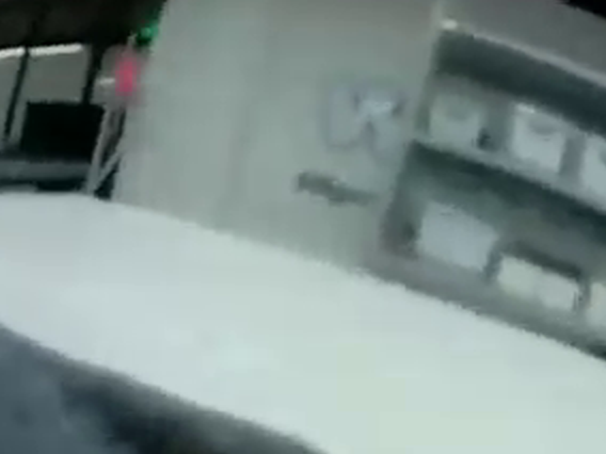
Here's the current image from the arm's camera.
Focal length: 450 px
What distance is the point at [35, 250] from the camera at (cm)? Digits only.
46.2
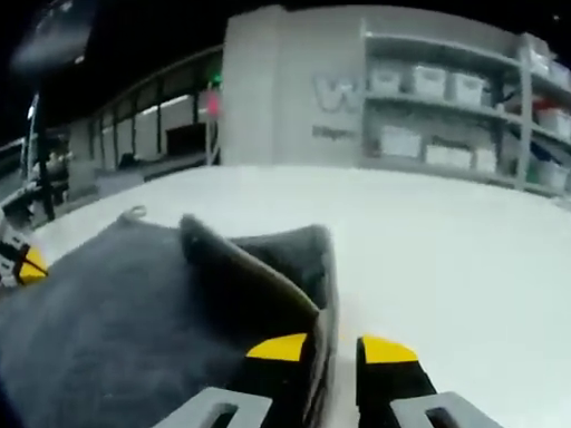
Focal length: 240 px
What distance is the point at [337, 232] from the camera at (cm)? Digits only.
28.5
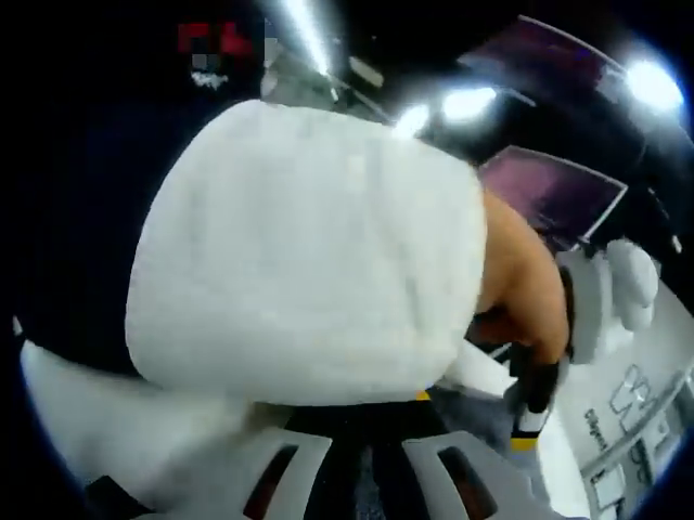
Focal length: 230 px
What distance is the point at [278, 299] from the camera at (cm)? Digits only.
6.5
